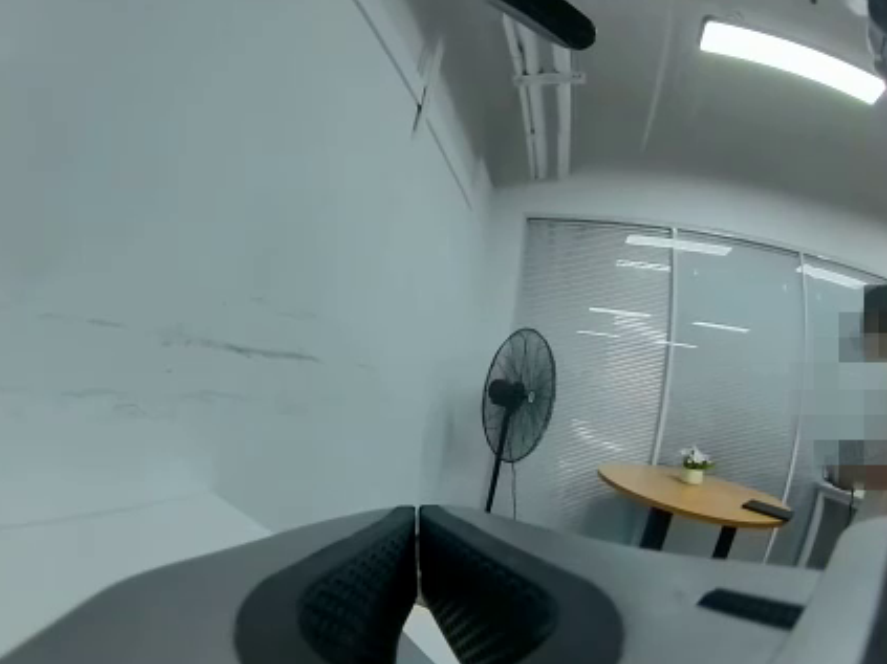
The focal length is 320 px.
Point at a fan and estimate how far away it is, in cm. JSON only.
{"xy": [523, 375], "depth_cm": 190.4}
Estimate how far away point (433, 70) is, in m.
1.22
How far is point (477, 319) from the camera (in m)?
2.40
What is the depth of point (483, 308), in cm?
241.6
